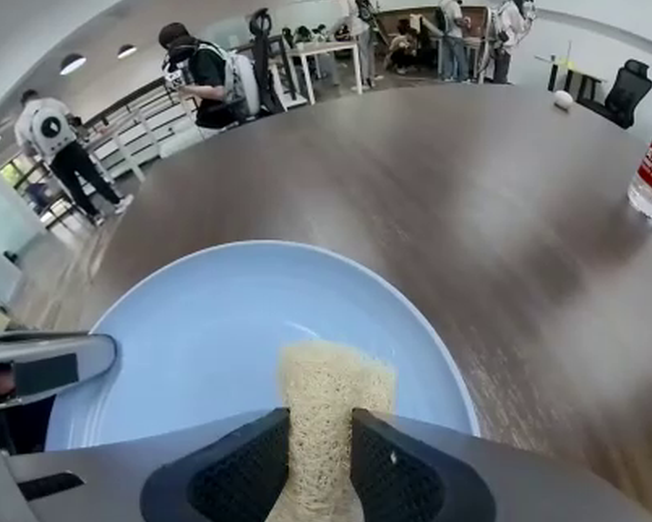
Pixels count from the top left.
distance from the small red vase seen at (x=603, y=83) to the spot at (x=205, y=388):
small red vase not visible
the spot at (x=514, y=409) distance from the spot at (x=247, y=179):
355 mm
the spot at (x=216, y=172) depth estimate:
351 mm
